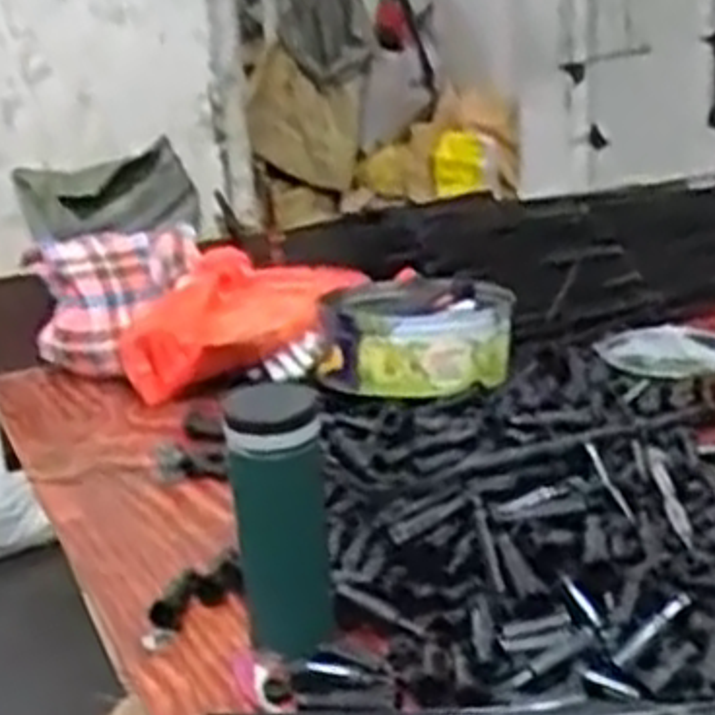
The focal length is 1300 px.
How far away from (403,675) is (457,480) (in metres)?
0.233

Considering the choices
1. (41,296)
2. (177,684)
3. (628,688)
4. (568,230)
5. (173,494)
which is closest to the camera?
(628,688)

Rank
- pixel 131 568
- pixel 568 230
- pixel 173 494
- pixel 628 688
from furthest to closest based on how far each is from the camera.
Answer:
pixel 568 230, pixel 173 494, pixel 131 568, pixel 628 688

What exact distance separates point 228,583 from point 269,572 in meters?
0.142

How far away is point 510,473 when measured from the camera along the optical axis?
102.6 cm

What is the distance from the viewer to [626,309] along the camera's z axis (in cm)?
151.4

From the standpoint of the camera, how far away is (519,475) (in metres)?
1.021

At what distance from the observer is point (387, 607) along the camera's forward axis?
906mm

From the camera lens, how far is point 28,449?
130.3 centimetres

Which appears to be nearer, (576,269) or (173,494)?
(173,494)

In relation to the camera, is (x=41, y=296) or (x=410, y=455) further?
(x=41, y=296)

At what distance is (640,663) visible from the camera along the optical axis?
0.805 meters

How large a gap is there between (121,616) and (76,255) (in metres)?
0.686

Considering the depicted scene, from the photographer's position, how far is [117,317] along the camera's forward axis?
146.0 centimetres

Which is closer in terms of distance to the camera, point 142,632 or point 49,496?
point 142,632

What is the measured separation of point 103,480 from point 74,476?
0.119 feet

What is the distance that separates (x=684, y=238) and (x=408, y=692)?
1162 millimetres

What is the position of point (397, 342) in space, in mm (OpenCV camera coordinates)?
(37, -12, 1230)

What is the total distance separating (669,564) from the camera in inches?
34.85

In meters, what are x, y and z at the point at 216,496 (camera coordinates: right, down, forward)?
(-0.128, 0.126, 1.166)

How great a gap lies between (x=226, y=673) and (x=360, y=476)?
25.6 centimetres

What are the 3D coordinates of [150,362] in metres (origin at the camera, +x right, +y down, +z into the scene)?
(-0.220, 0.006, 1.373)

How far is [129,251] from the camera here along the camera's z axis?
5.025 feet
